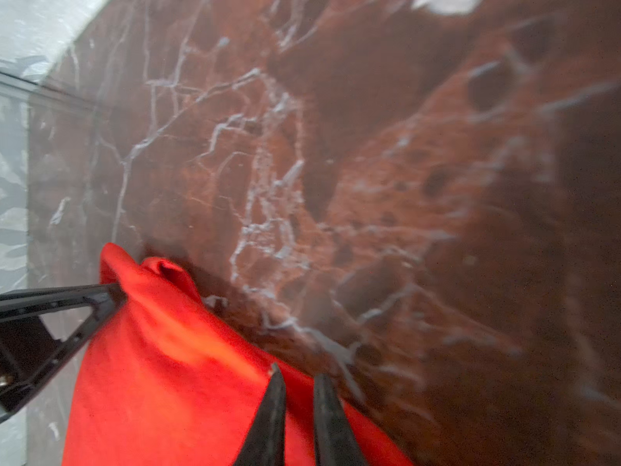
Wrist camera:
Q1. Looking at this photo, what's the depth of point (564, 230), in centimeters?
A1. I'd estimate 6.4 centimeters.

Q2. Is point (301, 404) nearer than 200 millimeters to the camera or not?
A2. yes

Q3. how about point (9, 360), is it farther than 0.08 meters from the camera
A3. yes

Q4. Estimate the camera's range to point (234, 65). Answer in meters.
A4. I'd estimate 0.129 meters.

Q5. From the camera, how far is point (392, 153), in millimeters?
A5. Estimated at 87 millimeters.

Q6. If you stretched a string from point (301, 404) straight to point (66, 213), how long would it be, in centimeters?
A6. Close to 36.9 centimeters.

